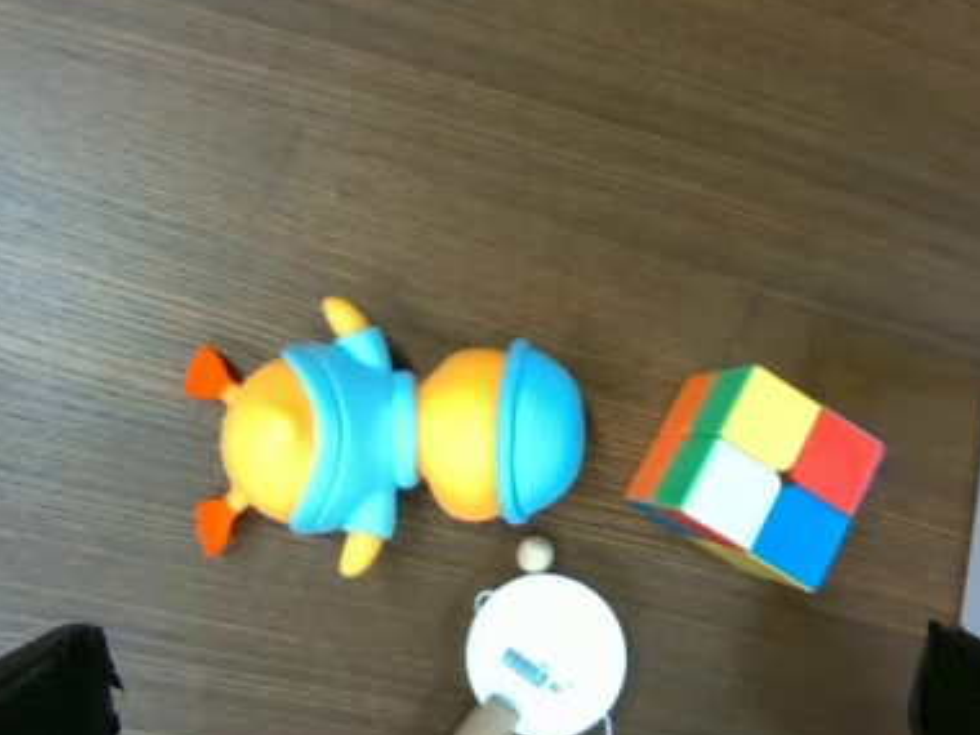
Hooking the blue-and-orange toy and towing it leftward across the picture would take it which way, away from the centre or toward the centre?
Answer:
away from the centre
From the camera's view, which side of the two-by-two puzzle cube at [759, 468], right or left, is farther from the gripper?
Answer:
right
Working rightmost-first in the camera view, which should be grasped before the other, the blue-and-orange toy or the two-by-two puzzle cube at [759, 468]?
Answer:
the two-by-two puzzle cube
